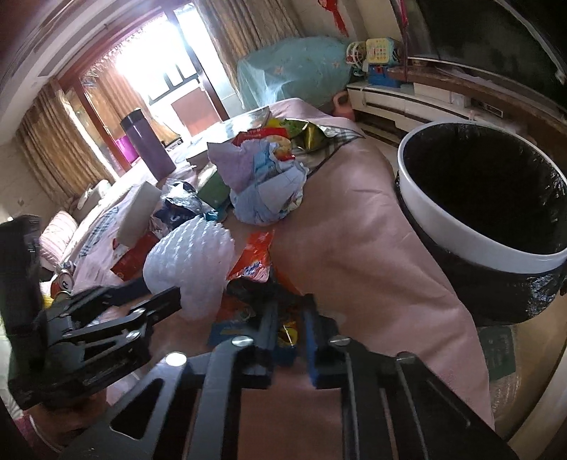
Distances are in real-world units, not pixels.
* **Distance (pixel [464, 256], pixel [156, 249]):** 20 cm.
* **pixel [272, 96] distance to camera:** 135 cm.
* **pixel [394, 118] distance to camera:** 102 cm.
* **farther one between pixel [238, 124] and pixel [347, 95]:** Pixel [347, 95].
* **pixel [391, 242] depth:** 13 cm.
